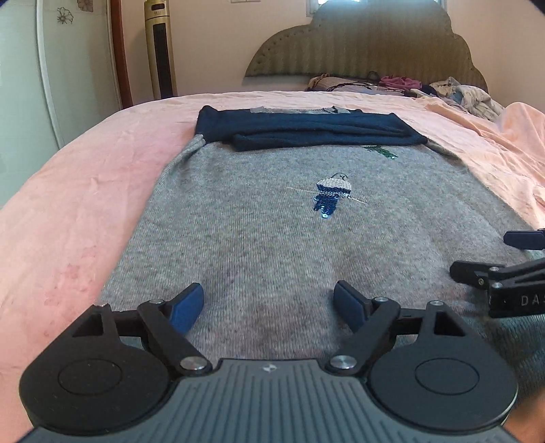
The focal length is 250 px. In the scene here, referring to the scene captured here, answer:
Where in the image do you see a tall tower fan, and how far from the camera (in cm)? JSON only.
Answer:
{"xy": [160, 51], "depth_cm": 97.2}

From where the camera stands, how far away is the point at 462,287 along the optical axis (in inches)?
5.48

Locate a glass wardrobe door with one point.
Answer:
[20, 85]

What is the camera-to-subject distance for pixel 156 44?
0.938 meters

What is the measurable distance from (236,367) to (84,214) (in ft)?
0.831

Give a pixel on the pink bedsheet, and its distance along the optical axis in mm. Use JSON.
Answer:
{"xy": [68, 204], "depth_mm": 237}

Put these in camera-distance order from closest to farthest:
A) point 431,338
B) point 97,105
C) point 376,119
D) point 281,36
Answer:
point 431,338 → point 376,119 → point 97,105 → point 281,36

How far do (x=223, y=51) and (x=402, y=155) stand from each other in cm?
133.7

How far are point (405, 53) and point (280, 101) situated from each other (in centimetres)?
141.0

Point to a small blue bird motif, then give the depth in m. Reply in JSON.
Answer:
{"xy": [330, 198], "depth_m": 0.228}

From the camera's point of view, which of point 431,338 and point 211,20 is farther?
point 211,20

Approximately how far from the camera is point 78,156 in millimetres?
362

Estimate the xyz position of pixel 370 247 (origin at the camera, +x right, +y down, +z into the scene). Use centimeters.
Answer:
(7.5, 1.5, 17.6)

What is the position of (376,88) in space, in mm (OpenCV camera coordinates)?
(544, -696, 1068)

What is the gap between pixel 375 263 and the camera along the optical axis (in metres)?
0.164

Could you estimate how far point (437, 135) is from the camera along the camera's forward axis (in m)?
0.407

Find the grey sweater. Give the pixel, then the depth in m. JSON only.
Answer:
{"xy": [255, 239], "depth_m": 0.187}

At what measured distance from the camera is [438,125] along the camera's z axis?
47.2cm

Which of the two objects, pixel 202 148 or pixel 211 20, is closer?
pixel 202 148

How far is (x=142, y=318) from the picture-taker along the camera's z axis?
0.081 m

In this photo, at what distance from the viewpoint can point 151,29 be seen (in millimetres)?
881

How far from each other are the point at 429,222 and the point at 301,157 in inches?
6.55
